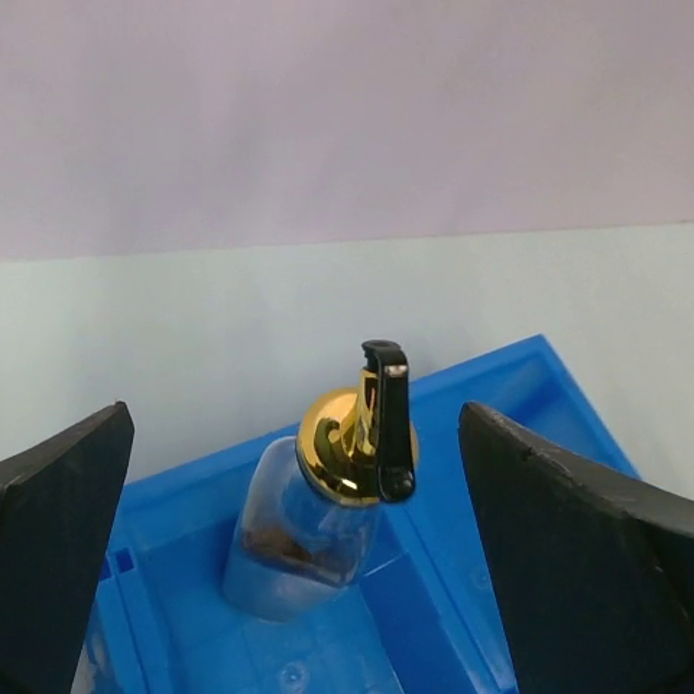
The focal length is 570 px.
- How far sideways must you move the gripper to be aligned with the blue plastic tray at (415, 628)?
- 2.6 in to the right
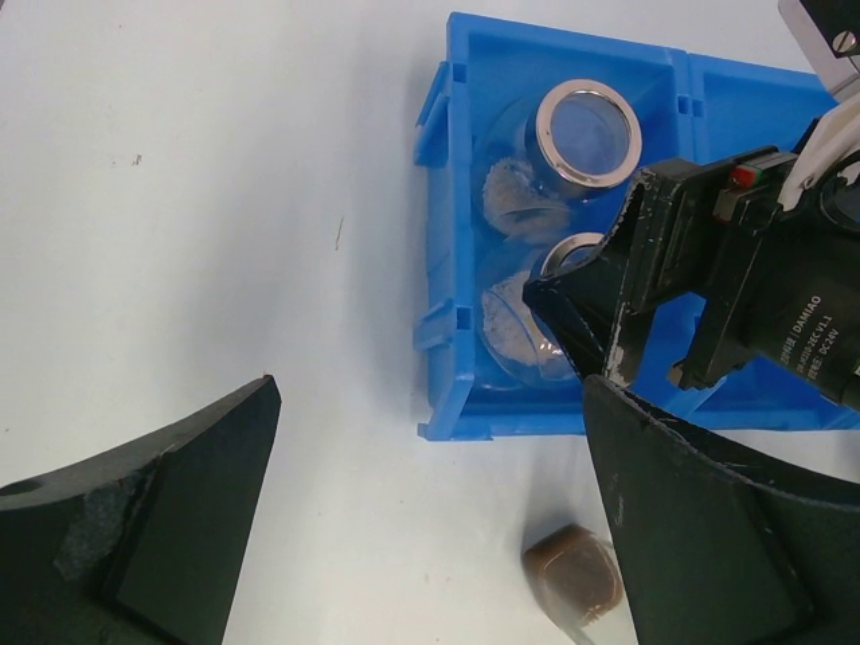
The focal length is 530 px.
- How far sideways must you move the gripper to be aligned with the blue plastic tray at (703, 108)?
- 6.6 in to the right
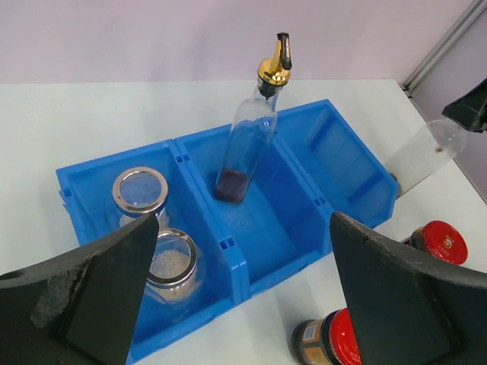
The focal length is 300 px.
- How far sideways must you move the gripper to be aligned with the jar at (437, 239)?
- 10.6 in to the right
